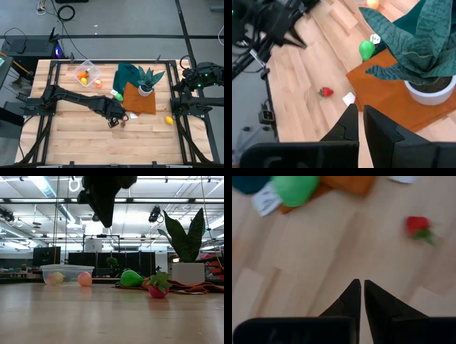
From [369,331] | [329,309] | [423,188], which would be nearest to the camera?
[329,309]

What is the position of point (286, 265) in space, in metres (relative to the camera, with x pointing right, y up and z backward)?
(-0.095, -0.010, -0.255)

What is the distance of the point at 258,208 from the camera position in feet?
0.820

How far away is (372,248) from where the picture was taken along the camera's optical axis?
0.236 m

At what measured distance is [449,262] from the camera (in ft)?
0.737

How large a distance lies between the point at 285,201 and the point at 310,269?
4.23 inches

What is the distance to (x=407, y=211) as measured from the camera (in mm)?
226

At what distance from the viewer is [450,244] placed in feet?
0.730

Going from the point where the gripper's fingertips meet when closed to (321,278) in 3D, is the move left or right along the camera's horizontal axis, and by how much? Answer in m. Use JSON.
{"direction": "left", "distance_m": 0.050}

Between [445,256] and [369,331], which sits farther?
[369,331]

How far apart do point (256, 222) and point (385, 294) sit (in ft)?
0.836

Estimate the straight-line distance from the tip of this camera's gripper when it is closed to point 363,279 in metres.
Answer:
0.134

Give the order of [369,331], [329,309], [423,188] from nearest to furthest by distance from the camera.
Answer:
[329,309], [423,188], [369,331]

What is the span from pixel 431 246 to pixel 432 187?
0.087 m

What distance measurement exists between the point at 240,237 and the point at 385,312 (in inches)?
11.15

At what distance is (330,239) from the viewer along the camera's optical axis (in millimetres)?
242

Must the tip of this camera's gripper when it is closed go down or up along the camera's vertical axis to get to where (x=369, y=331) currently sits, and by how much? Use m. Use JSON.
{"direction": "down", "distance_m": 0.098}

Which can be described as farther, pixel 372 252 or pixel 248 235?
pixel 248 235

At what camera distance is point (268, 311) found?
0.266m

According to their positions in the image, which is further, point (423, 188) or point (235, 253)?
point (235, 253)

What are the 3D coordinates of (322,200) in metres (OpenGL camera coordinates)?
(-0.034, 0.093, -0.239)

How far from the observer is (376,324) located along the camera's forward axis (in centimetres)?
7.6

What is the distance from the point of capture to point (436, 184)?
21.9 cm

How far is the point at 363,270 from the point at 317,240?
0.089 metres

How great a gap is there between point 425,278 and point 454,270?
0.046 m

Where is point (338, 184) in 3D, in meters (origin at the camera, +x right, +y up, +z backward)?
(-0.007, 0.106, -0.213)

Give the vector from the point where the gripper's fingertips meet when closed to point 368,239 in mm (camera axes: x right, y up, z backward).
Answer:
(25, 53, -127)
